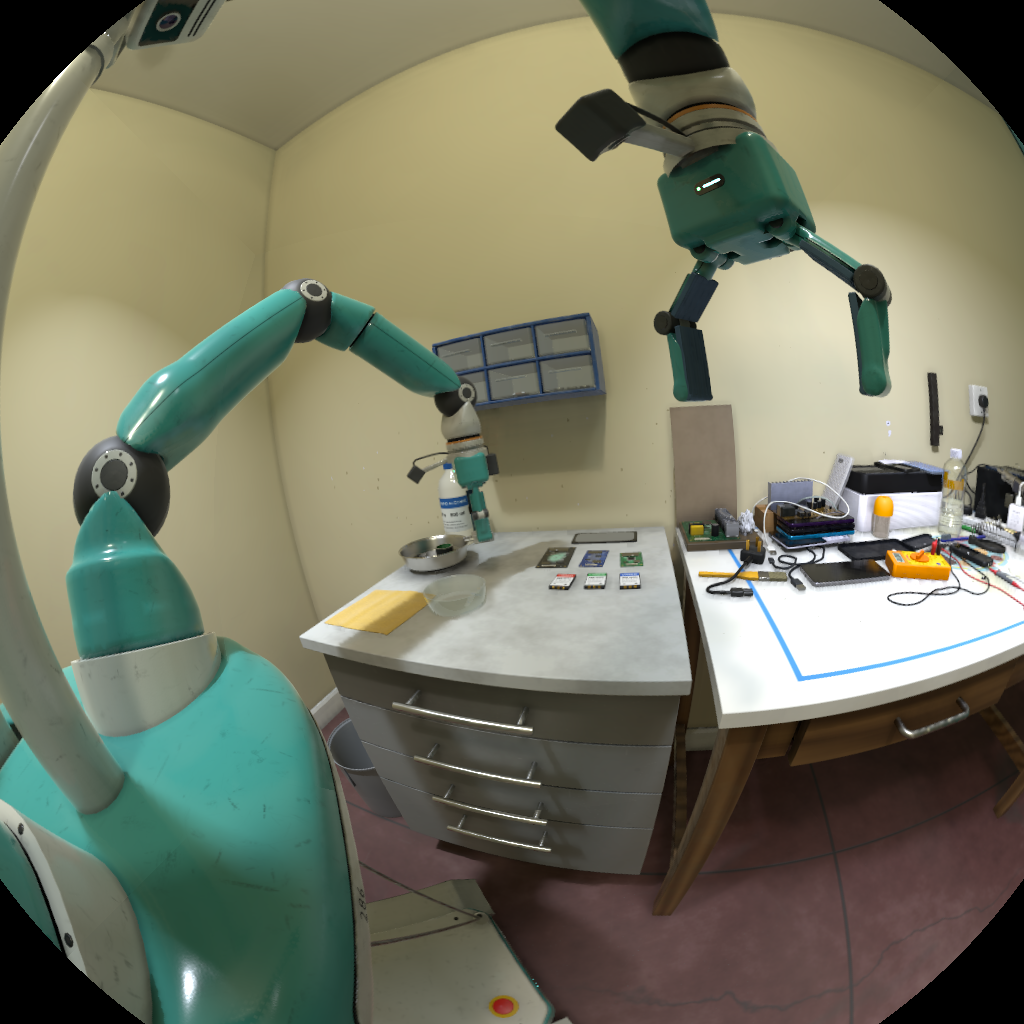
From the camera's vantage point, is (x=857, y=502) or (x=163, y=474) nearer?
(x=163, y=474)

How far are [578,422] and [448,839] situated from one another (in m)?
1.013

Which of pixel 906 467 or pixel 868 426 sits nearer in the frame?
pixel 906 467

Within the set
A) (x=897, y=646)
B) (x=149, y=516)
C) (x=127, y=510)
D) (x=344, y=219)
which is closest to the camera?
(x=127, y=510)

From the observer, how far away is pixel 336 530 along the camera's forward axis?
3.789 ft

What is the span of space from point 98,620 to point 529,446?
847 millimetres

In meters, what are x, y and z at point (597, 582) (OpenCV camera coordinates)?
(0.136, 0.112, 0.585)

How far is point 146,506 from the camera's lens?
0.218m

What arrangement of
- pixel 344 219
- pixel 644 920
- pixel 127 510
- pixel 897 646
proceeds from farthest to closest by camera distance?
pixel 344 219
pixel 644 920
pixel 897 646
pixel 127 510

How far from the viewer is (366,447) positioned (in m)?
1.035

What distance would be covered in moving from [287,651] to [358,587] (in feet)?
1.288

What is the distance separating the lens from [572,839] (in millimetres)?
501

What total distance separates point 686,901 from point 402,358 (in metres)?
1.243

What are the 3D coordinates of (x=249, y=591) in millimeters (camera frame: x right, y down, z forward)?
(-867, 263, 1028)

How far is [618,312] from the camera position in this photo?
2.436 feet

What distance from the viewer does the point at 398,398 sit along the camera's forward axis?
37.94 inches

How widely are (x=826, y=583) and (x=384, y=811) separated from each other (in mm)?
1192

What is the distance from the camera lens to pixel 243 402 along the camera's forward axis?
1018mm

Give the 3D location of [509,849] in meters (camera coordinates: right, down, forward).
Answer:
(-0.005, 0.701, 0.569)

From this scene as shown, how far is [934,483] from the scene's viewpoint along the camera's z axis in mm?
462

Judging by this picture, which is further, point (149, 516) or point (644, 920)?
point (644, 920)

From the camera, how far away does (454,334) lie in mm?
871

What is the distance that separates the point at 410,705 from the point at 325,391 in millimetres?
967
